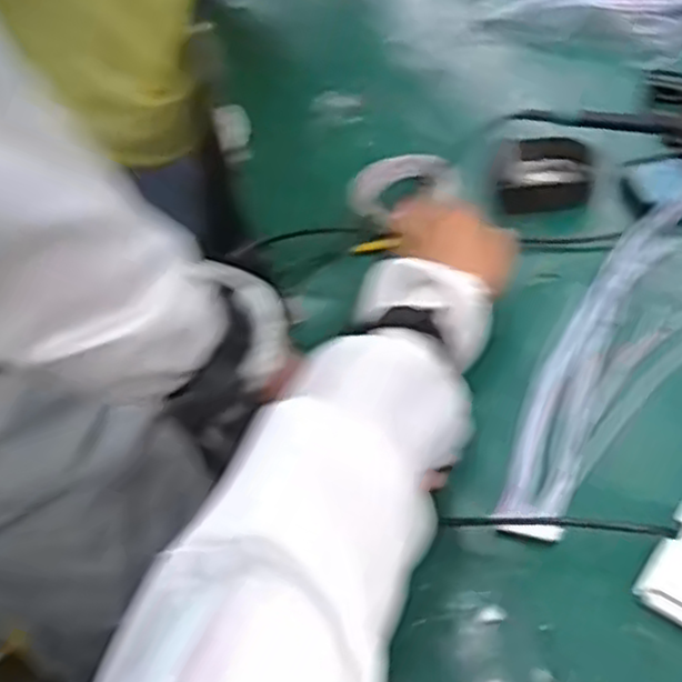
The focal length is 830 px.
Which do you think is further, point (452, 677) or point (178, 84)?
point (178, 84)

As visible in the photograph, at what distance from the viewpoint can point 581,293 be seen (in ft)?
2.211

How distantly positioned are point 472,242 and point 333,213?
20.5 cm

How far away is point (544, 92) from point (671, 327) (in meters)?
0.340

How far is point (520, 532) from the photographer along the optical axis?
1.784ft

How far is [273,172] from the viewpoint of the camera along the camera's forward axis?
830 millimetres

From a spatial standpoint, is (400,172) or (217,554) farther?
(400,172)

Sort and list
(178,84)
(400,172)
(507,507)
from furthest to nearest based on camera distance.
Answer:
(178,84) > (400,172) > (507,507)

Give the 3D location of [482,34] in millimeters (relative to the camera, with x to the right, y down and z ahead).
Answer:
(162, -350, 940)

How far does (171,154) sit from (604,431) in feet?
2.409

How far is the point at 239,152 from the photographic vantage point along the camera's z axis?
860mm

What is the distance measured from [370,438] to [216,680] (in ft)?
0.449

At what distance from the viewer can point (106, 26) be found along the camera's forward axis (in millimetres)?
957

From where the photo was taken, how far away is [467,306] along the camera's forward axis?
0.543 meters

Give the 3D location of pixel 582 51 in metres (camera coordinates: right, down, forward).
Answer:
(0.267, -0.319, 0.899)

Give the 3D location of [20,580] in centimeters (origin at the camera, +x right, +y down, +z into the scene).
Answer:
(-23.5, 17.7, 63.4)

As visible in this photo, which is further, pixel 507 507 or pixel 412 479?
pixel 507 507

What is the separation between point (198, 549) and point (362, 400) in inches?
4.55

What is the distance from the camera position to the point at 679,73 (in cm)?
83.8

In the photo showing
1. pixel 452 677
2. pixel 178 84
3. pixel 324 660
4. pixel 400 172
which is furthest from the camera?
pixel 178 84

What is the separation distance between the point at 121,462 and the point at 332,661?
27.1 cm

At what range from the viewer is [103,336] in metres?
0.386

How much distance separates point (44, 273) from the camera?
0.359 meters
